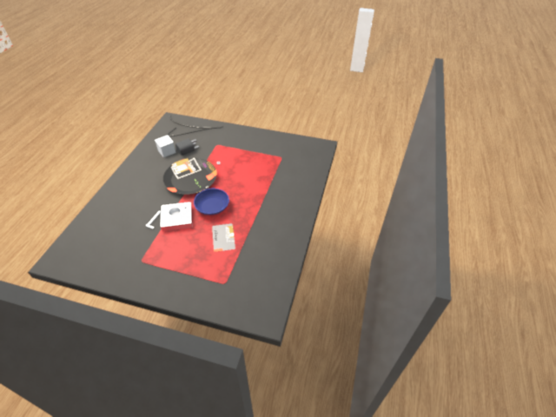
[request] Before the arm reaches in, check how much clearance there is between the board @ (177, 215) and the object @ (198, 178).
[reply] roughly 38 mm
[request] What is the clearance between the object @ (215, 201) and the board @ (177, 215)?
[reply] roughly 10 mm
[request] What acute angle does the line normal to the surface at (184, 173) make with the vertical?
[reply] roughly 0 deg
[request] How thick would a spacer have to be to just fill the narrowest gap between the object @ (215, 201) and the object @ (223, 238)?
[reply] roughly 30 mm
